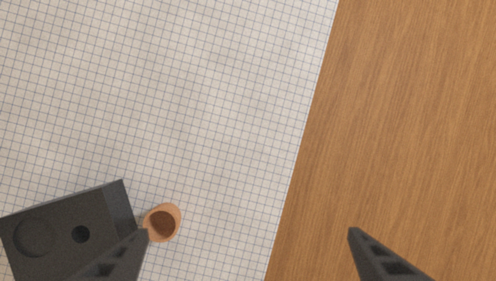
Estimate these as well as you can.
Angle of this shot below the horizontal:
85°
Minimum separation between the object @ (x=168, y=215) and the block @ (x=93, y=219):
2.0 cm
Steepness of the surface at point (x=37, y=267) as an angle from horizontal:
0°
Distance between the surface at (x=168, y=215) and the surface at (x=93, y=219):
9.5 cm
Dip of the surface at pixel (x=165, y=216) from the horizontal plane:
0°
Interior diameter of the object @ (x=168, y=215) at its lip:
3.5 cm
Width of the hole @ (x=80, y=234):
2.0 cm
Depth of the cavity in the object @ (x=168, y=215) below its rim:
3.8 cm
